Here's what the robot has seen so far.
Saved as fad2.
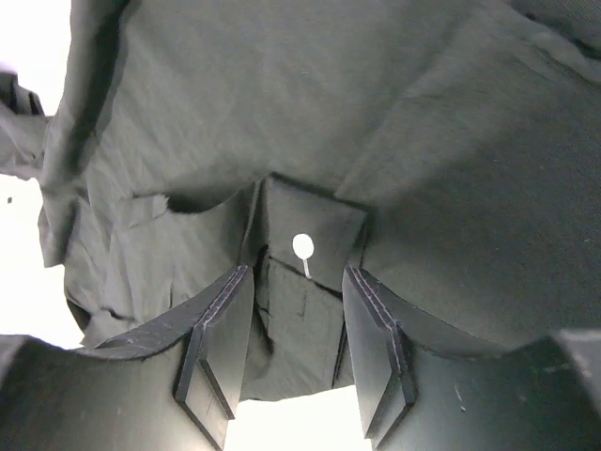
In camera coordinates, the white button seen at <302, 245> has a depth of 18.7 cm.
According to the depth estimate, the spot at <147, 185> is 29.3 cm from the camera.
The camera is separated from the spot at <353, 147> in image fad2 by 15.7 cm.
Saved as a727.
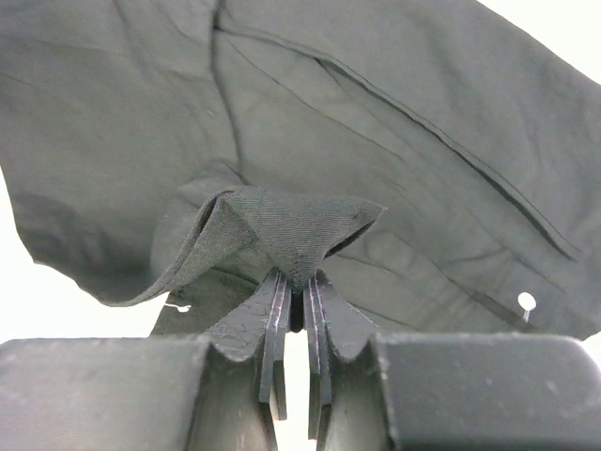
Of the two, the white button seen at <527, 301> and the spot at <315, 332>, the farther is the white button seen at <527, 301>.
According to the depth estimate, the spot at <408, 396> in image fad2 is 6.7 cm from the camera.
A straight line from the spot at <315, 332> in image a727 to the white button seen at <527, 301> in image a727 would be 28.3 cm long.
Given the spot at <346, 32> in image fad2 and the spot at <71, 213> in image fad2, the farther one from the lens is the spot at <71, 213> in image fad2.
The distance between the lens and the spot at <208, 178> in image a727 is 28.0 cm.
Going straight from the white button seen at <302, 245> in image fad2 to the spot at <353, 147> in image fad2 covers 5.7 cm.
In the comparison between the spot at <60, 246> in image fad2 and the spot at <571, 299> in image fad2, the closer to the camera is the spot at <571, 299> in image fad2.
